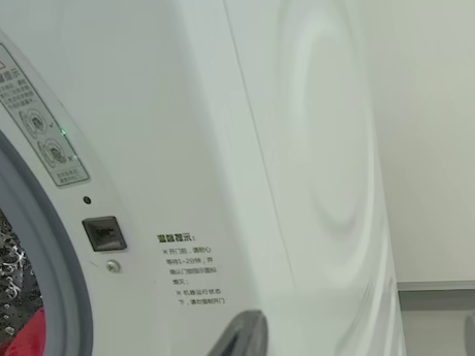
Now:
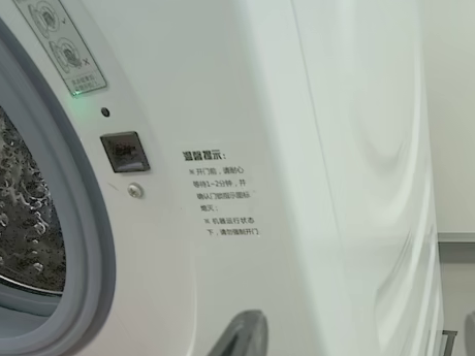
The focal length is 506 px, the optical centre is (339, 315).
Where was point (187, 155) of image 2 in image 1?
[161, 237]
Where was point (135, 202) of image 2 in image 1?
[113, 276]
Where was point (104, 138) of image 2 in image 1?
[86, 222]
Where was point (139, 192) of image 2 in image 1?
[117, 267]
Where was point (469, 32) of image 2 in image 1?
[417, 103]
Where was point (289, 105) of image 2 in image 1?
[250, 193]
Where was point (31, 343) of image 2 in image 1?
out of view
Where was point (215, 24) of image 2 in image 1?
[184, 132]
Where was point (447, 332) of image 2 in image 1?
out of view
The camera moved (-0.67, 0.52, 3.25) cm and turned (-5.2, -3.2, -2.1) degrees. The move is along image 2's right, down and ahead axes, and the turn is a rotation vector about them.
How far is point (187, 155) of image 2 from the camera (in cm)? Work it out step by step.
In image 1: (161, 237)
Lens distortion: small
Without the rotation = (161, 237) rotated by (5.2, 3.2, 2.1) degrees = (193, 185)
Parallax in y = 185 - 155 = 30 px
Pixels from centre = 185 - 315 = -130 px
Depth = (focal length × move down - pixels from centre × move ahead) / parallax = (506 × 0.52 - (-130) × 3.25) / 30 = (263.12 - (-422.5)) / 30 = 685.62 / 30 = 22.9 cm
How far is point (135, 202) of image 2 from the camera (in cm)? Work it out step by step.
In image 1: (113, 276)
Lens distortion: small
Without the rotation = (113, 276) rotated by (5.2, 3.2, 2.1) degrees = (146, 223)
Parallax in y = 223 - 202 = 21 px
Pixels from centre = 223 - 315 = -92 px
Depth = (focal length × move down - pixels from centre × move ahead) / parallax = (506 × 0.52 - (-92) × 3.25) / 21 = (263.12 - (-299)) / 21 = 562.12 / 21 = 26.8 cm
